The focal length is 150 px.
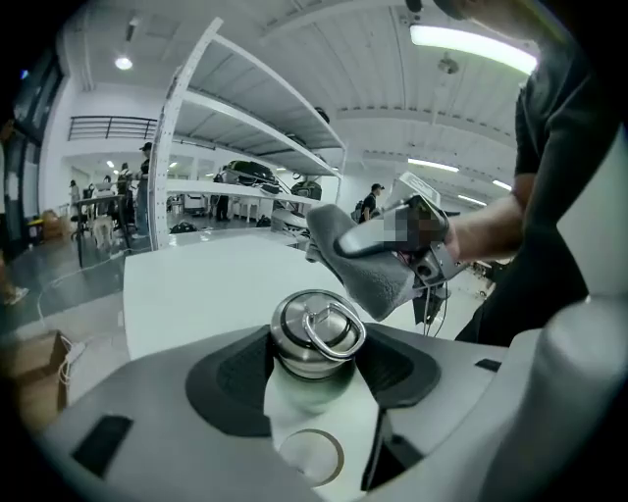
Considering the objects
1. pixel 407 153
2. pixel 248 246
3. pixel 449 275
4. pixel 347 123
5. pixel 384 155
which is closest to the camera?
pixel 449 275

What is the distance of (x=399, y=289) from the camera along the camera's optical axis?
0.381 ft

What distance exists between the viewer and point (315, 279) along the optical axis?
409 millimetres

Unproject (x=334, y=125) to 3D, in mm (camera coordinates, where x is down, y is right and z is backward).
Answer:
(-2550, 417, -2375)

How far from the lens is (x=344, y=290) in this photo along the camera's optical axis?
1.234ft

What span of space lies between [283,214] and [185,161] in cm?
615.7

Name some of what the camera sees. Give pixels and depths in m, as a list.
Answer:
- bottle (314, 343): 0.067 m

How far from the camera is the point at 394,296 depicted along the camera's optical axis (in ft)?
0.38

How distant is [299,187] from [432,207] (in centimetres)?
184.8

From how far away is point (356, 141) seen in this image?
323.6 centimetres

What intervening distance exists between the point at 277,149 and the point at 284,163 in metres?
0.40

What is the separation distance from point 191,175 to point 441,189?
9546 mm

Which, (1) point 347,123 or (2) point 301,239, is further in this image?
(1) point 347,123

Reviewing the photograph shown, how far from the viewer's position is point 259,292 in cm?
31.7

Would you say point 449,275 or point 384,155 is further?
point 384,155

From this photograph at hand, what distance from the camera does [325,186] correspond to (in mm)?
5167

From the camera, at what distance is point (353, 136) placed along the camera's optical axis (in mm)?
3007

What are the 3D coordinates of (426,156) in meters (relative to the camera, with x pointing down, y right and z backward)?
(-2.570, 2.983, -2.923)
